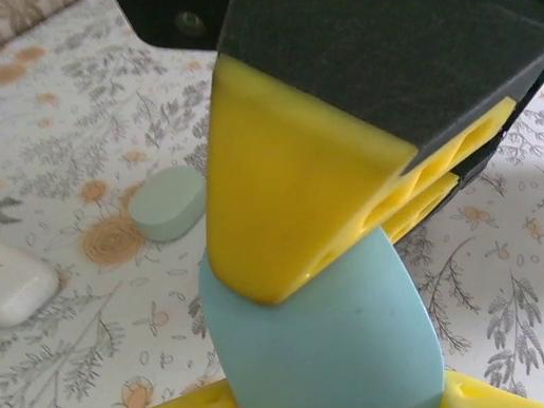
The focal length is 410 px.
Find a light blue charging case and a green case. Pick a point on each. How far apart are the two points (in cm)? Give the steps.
Light blue charging case: at (330, 352), depth ≈ 7.5 cm
Green case: at (167, 201), depth ≈ 28.3 cm
Difference in the image plane ≈ 12.5 cm
Depth difference = 28.3 - 7.5 = 20.8 cm
Distance = sqrt(difference in the image plane^2 + depth difference^2) = sqrt(12.5^2 + 20.8^2) = 24.3 cm
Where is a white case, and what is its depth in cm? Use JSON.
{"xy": [14, 283], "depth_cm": 24.4}
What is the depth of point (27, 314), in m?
0.245
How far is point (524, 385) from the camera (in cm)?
24.0
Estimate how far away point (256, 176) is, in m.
0.065
